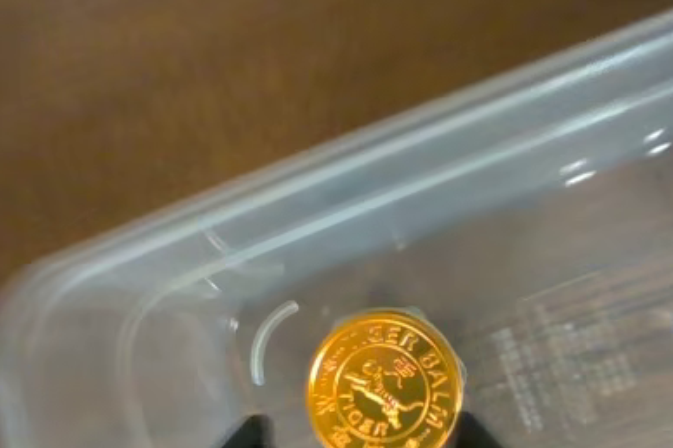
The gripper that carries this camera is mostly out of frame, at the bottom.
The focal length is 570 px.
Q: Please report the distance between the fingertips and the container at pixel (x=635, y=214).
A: 14.5 centimetres.
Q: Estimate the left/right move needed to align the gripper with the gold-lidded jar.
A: 0.6 centimetres to the right.
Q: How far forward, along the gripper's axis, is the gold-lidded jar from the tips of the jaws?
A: 3.4 centimetres.
